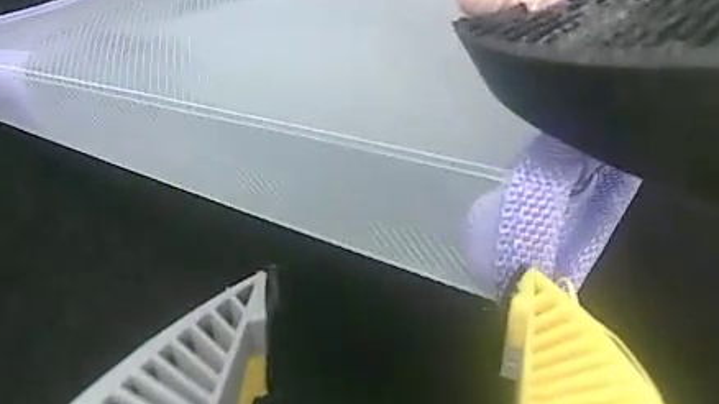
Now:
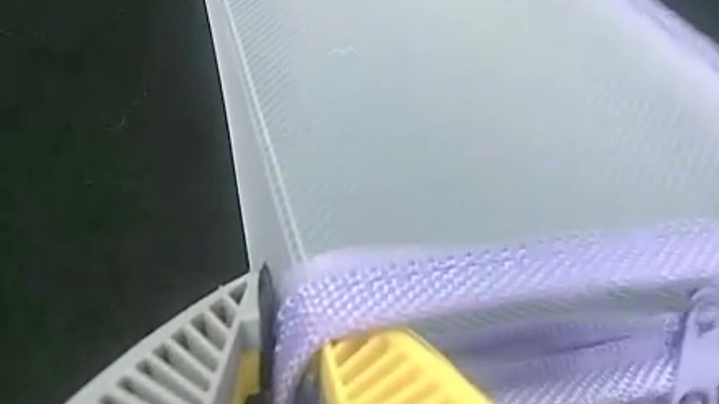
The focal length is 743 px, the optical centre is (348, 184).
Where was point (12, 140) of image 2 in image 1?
out of view
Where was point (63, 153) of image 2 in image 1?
out of view
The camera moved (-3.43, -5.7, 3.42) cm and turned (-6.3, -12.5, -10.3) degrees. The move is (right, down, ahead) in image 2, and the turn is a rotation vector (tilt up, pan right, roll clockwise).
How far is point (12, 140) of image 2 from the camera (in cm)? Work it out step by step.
Match in image 1: out of view, so can't triangulate
Depth ≈ 22.8 cm
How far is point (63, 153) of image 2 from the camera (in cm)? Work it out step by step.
Match in image 1: out of view, so can't triangulate
Depth ≈ 23.1 cm
